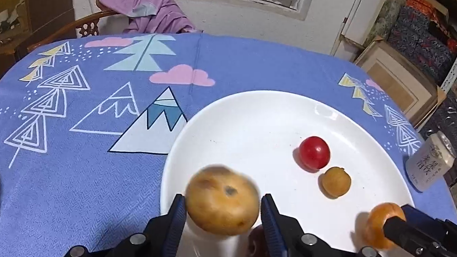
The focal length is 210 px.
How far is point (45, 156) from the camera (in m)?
0.15
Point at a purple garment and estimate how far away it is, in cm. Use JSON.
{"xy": [148, 10], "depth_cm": 67.4}
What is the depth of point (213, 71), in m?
0.28
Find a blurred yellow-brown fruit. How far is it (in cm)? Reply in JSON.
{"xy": [223, 205], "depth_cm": 10.4}
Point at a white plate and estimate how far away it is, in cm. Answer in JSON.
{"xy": [260, 115], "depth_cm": 21.4}
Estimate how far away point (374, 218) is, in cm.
14.3
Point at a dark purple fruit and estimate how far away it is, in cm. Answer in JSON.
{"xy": [258, 254], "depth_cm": 10.9}
